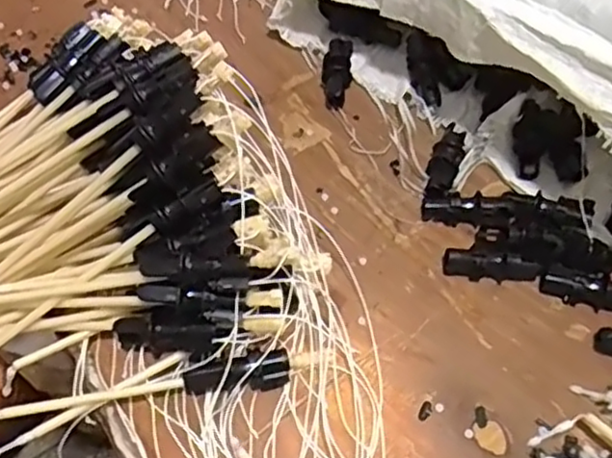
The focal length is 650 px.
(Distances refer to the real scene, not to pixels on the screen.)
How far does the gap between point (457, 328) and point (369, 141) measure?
6.80 inches

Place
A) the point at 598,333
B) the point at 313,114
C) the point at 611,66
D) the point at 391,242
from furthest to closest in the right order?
the point at 313,114, the point at 391,242, the point at 598,333, the point at 611,66

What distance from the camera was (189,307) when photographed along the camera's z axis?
15.64 inches

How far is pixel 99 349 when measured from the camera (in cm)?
43.3

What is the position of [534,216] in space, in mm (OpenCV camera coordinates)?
(167, -10, 476)

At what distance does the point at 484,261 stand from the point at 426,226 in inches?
2.27

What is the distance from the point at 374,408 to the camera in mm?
416

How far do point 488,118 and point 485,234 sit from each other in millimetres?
96

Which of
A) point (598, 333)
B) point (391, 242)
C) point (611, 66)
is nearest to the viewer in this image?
point (611, 66)

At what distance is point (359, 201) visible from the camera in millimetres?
506

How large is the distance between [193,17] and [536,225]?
1.181ft

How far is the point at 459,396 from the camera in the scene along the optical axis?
0.42 m

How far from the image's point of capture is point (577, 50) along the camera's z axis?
392 mm

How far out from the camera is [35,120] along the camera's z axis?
1.551 ft

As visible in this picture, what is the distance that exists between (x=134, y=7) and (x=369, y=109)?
24.8 cm

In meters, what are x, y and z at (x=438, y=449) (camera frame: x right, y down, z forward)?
(0.082, 0.138, 0.405)

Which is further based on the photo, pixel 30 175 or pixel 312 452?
pixel 30 175

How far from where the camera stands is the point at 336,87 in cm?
53.7

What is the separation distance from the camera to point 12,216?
45.0cm

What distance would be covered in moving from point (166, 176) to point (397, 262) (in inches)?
7.17

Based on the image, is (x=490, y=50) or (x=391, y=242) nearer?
(x=490, y=50)

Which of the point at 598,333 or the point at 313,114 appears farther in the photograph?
the point at 313,114

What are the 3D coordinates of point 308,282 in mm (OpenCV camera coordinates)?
(2, 34, 410)
